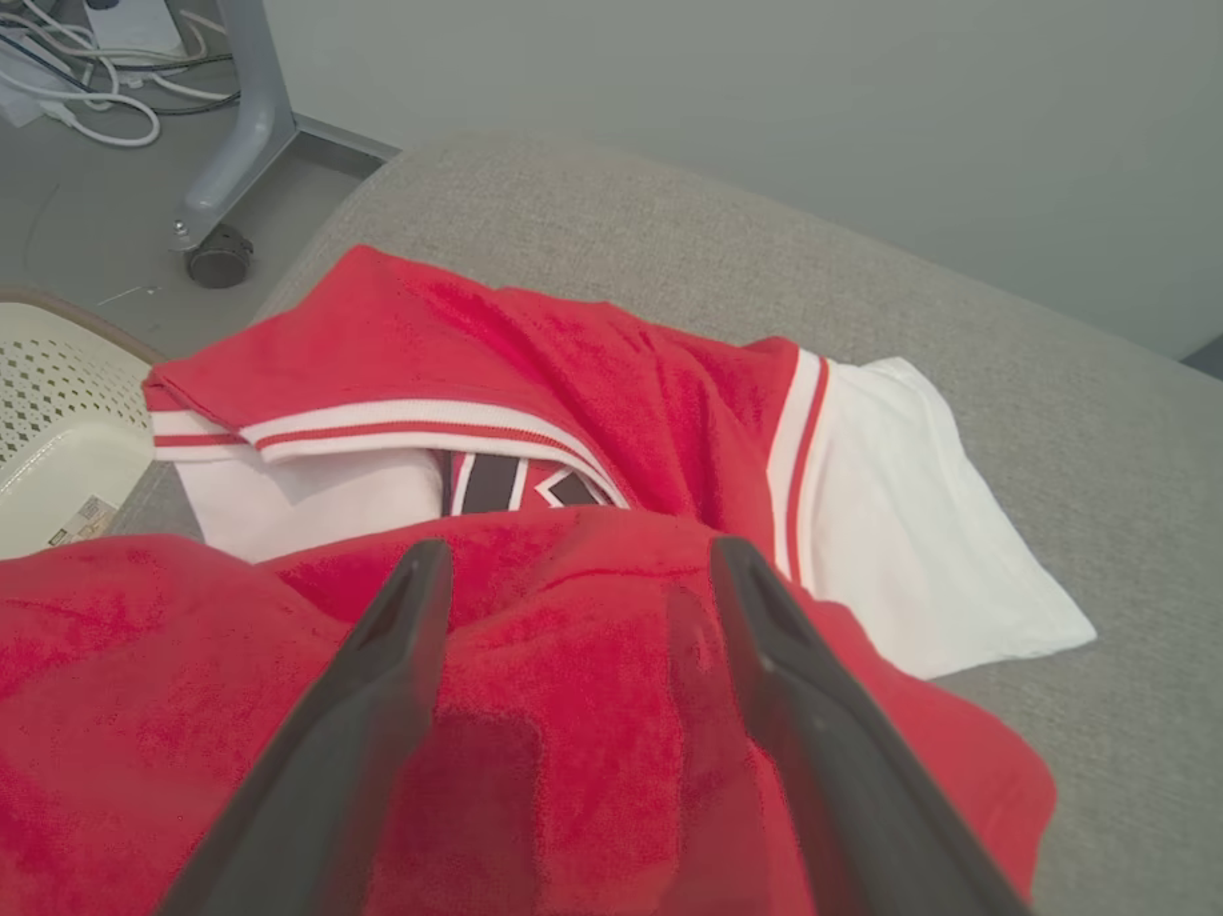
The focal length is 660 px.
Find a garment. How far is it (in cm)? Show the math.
Pixel: (763, 442)
Opposite edges: (150, 376), (1010, 526)
Apparent size = √((1010 − 150)² + (526 − 376)²) = 873 px
Actual size ≈ 29.0 cm
Depth = focal length × actual size ÷ apparent size = 660 × 29.0 ÷ 873 = 21.9 cm
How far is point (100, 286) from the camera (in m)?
0.644
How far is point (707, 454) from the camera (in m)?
0.200
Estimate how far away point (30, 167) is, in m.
0.691
